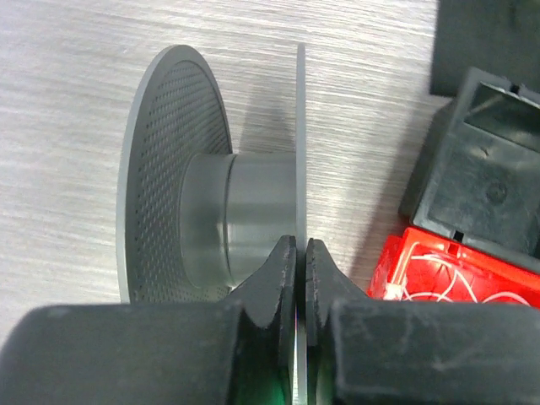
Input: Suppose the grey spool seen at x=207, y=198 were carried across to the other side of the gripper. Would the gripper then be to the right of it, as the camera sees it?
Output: No
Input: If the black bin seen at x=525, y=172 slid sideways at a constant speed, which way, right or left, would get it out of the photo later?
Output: Left
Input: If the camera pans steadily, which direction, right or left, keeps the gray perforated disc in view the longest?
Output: Left
